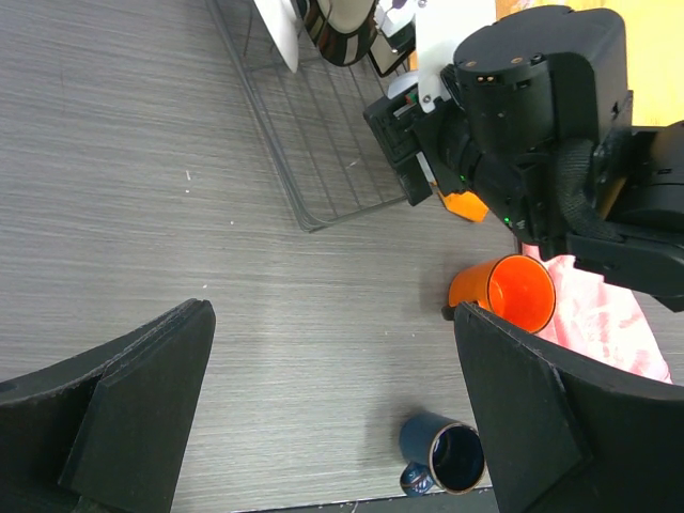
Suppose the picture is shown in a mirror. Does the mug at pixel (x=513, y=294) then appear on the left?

Yes.

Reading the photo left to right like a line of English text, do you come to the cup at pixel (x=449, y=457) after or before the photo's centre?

After.

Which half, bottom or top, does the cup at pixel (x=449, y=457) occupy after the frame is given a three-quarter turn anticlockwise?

Bottom.

